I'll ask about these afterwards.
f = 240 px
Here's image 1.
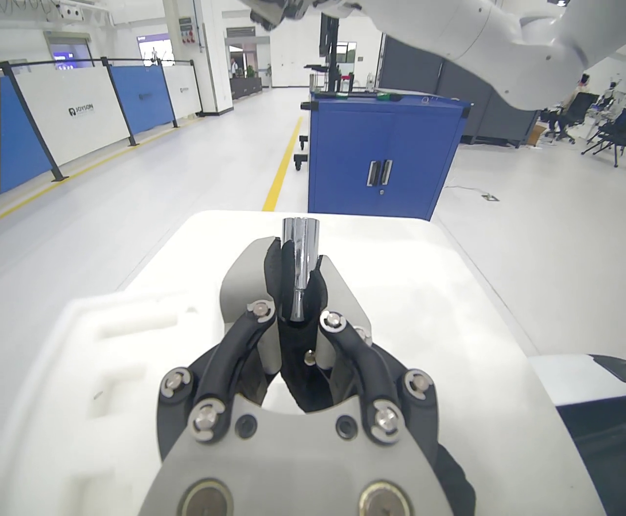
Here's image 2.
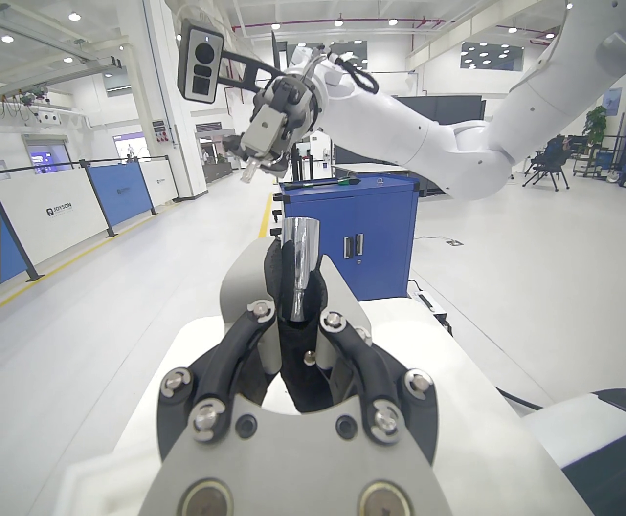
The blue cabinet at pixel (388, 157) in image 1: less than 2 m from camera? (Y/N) Y
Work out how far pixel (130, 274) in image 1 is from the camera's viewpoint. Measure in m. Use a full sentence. The camera is separated from pixel (130, 274) in image 1 by 1.31 m.
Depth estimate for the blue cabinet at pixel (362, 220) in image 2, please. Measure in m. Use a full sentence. The estimated depth of the blue cabinet at pixel (362, 220) in image 2 from the camera is 1.09 m.
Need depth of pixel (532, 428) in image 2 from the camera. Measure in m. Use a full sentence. Along the camera's viewing axis, pixel (532, 428) in image 2 is 0.51 m out.
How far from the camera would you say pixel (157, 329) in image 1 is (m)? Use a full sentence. Pixel (157, 329) in image 1 is at a depth of 0.29 m.
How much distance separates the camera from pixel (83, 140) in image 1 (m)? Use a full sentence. The depth of pixel (83, 140) in image 1 is 2.68 m.
